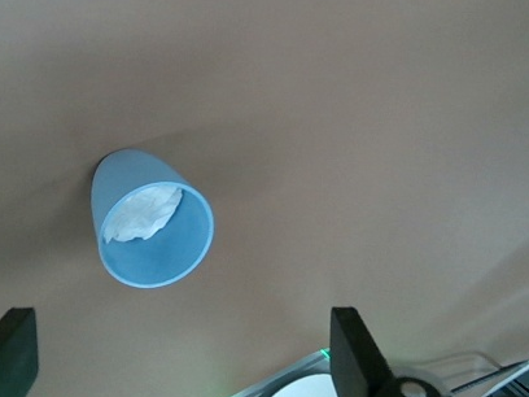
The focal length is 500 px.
- the filled cup located at column 152, row 218 separation from fingertips (cm): 23
